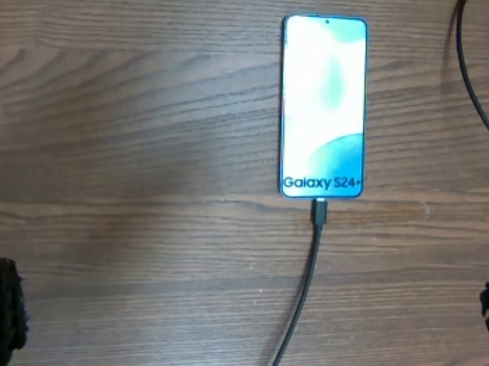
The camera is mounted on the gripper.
From the wrist camera view, how far is the phone seen at 327,38 from the fingertips in centimetres? No need to be exact. Say it as you would aloud.
Thirty-three centimetres
